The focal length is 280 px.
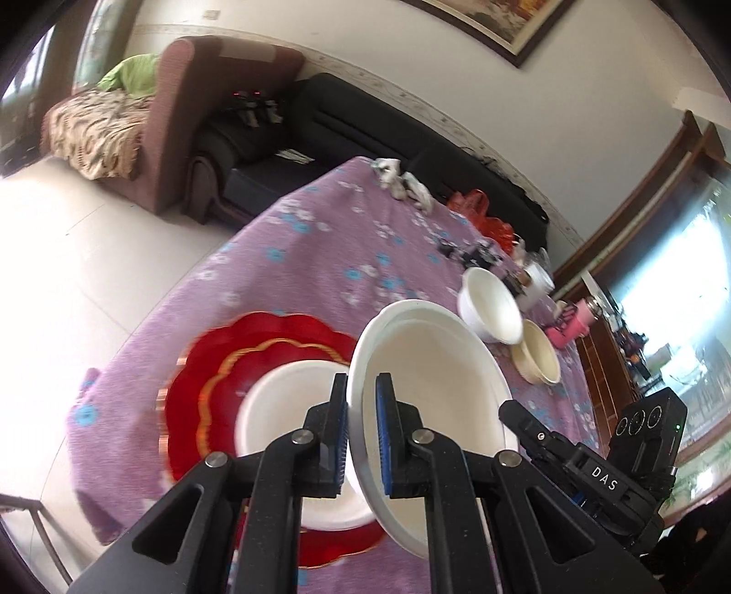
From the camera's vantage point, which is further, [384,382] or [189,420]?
[189,420]

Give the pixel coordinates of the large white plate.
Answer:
(434, 389)

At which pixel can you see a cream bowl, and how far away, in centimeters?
(541, 357), 50.7 centimeters

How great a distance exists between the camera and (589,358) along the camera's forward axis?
107.2 cm

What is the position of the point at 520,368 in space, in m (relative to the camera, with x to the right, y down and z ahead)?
(0.287, 0.111, 0.454)

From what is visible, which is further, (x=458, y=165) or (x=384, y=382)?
(x=458, y=165)

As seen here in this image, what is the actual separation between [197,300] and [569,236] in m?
2.28

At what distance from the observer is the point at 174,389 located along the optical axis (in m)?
0.15

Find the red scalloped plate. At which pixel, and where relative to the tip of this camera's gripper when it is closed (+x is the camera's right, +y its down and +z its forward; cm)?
(200, 402), offset (-11.7, 3.3, 3.8)

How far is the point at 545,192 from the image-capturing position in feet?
5.01

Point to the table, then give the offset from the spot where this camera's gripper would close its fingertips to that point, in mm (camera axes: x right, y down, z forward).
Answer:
(292, 255), offset (-90, -100, 208)

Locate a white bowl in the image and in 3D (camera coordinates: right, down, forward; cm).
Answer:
[491, 306], at (24.4, -0.3, 50.1)

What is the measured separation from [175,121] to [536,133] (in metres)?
1.98

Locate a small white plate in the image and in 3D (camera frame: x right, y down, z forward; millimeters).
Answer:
(283, 411), at (-56, 72, 180)

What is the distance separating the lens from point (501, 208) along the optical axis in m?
1.44

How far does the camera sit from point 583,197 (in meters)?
1.45

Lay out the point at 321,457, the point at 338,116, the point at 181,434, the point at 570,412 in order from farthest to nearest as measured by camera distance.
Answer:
the point at 338,116, the point at 570,412, the point at 181,434, the point at 321,457

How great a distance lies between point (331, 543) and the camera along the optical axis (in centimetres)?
14.4

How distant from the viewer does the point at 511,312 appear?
479 mm

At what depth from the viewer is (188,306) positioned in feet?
0.76

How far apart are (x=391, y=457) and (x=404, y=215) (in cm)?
59.0

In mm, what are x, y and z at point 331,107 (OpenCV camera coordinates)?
(-183, -1119, 1270)

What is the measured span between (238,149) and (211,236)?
46.3 centimetres
